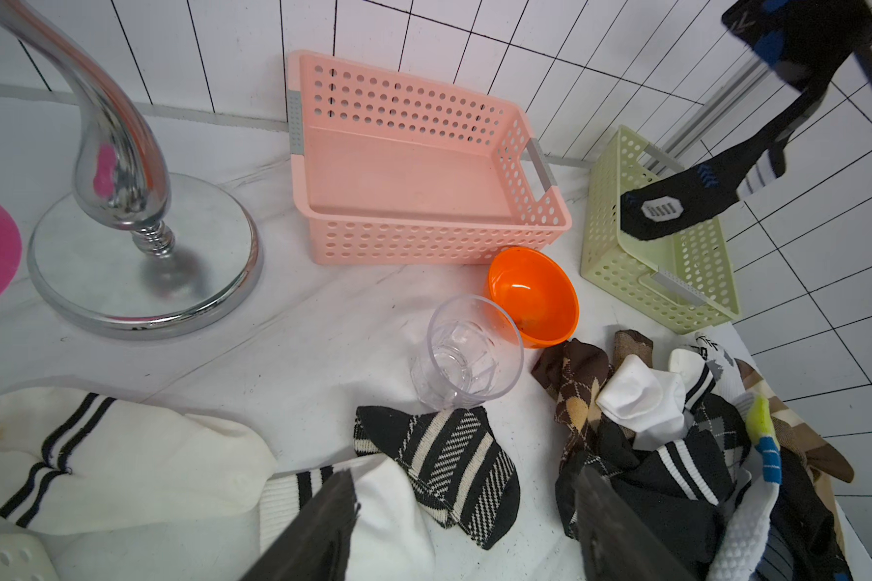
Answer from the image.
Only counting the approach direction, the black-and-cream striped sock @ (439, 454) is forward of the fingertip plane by 124 mm.
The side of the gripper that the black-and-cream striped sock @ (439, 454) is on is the left.
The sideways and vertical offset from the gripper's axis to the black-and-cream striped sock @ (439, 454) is 11 mm to the left and 143 mm down.
